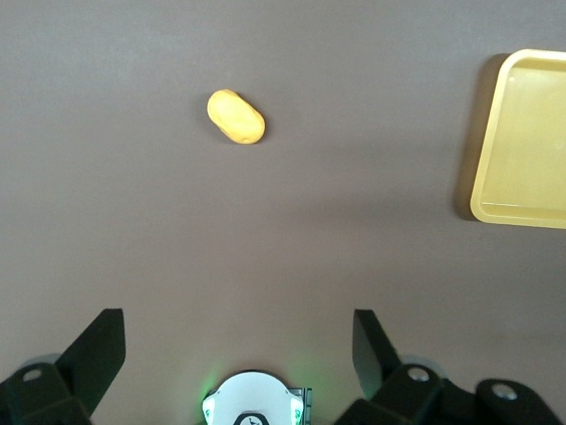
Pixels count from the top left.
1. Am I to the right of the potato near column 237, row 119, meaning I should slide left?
Yes.
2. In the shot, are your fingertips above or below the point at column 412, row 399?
Above.
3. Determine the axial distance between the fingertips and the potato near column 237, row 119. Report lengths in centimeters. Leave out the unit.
38.7
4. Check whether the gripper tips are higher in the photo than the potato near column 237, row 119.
No.
